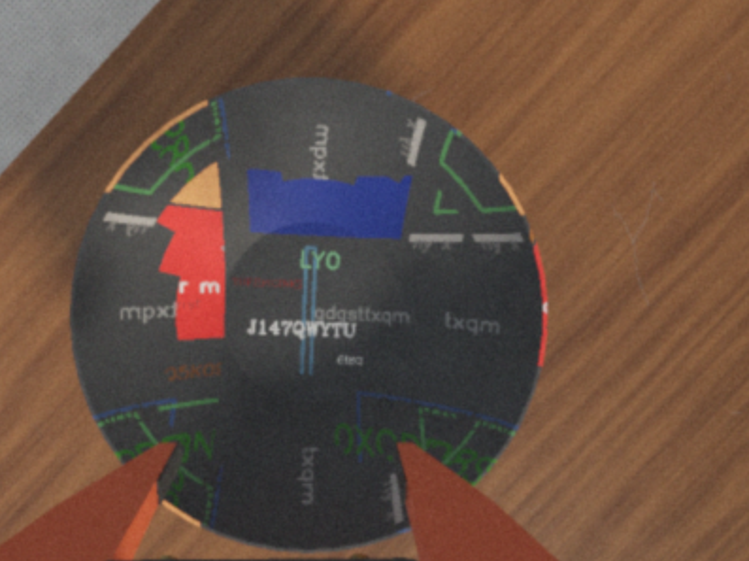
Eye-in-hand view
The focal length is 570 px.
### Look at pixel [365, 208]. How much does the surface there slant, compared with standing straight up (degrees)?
47

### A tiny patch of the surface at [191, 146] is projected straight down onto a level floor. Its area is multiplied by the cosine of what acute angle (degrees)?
59

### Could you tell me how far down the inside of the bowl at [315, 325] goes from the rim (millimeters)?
52

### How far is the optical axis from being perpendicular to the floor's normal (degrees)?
83

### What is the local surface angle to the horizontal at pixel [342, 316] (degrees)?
0

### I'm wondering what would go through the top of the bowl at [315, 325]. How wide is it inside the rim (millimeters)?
162

